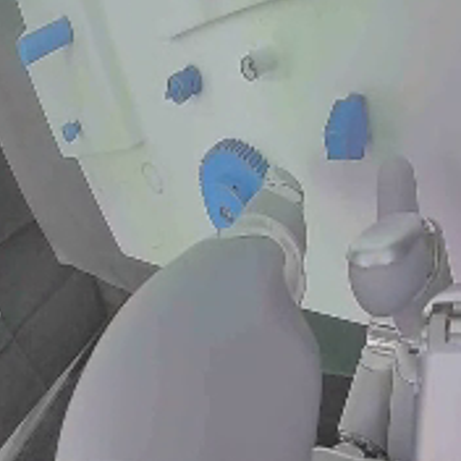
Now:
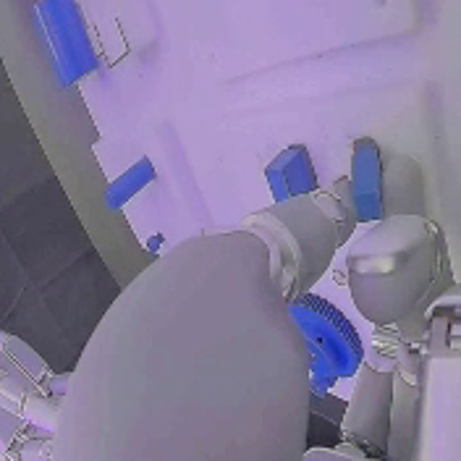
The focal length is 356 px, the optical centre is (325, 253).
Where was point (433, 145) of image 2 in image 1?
out of view
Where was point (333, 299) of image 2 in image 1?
[247, 131]
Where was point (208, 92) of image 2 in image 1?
out of view
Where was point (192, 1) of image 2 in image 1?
out of view
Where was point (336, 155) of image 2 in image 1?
out of view
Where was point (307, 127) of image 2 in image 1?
out of view
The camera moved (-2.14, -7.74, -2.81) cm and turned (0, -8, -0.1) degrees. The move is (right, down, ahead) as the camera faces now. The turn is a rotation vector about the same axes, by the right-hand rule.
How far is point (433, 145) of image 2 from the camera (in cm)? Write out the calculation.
Match in image 1: out of view, so can't triangulate
Depth by eye ≈ 12.5 cm
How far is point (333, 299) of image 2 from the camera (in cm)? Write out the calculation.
Match in image 1: (247, 131)
Lens distortion: too large to triangulate
Depth by eye ≈ 22.2 cm
